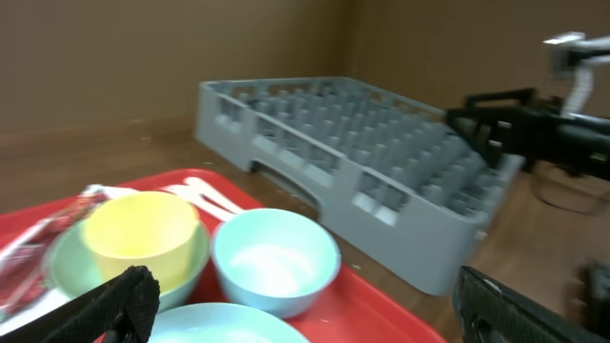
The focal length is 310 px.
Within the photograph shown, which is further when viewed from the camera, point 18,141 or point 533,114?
point 18,141

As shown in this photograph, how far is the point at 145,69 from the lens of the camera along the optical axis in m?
0.573

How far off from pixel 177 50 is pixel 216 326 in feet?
1.771

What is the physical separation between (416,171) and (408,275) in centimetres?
18.0

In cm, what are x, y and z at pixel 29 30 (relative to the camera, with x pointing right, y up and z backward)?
(-39.3, 20.1, -43.5)

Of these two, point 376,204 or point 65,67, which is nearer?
point 376,204

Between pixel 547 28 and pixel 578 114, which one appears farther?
pixel 547 28

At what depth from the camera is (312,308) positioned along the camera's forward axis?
0.293 m

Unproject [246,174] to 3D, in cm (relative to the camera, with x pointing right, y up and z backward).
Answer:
(-9.4, -0.4, -49.0)

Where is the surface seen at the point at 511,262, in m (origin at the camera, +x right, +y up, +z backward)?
(0.286, -0.125, -0.426)

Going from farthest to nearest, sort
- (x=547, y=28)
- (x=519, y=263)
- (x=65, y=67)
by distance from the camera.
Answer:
(x=547, y=28), (x=65, y=67), (x=519, y=263)

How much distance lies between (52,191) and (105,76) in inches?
9.88

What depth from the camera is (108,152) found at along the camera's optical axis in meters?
0.467

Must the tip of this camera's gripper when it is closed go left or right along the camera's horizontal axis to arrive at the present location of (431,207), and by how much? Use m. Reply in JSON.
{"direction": "right", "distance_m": 0.131}

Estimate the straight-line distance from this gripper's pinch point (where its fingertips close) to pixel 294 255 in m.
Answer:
0.248

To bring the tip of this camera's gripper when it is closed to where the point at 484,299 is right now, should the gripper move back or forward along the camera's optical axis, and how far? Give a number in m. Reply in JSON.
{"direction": "back", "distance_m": 0.017}

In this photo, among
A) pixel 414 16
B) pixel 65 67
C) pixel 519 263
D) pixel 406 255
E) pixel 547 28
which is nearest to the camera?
pixel 406 255

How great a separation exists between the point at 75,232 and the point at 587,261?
2.179 ft

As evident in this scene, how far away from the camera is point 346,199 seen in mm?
385

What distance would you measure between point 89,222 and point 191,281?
0.085 m

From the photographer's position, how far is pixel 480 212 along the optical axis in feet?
1.069

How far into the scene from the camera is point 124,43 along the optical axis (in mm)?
528

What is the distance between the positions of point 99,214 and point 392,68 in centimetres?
88.2

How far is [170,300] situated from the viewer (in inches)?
9.14

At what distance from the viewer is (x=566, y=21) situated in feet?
2.183

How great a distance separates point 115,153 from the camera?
468 millimetres

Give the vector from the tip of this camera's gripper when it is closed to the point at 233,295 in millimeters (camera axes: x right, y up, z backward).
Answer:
(-60, -72, -168)
